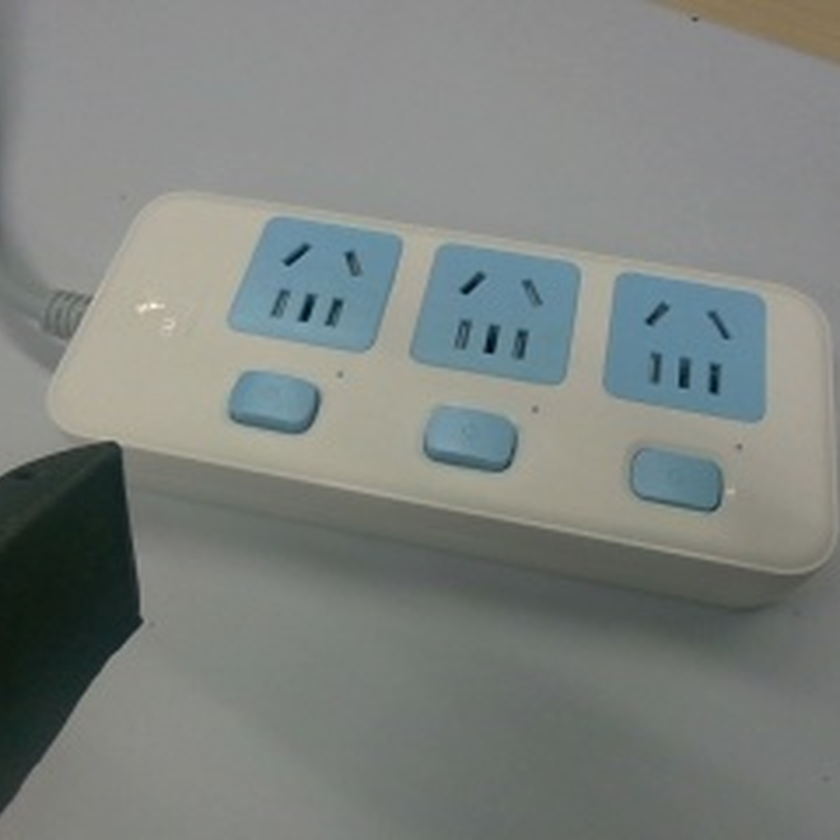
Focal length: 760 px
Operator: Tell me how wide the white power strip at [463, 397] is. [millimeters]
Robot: ~71 mm
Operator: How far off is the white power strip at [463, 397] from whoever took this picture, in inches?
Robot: ~6.3 in
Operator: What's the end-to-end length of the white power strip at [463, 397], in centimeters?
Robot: ~16.4 cm
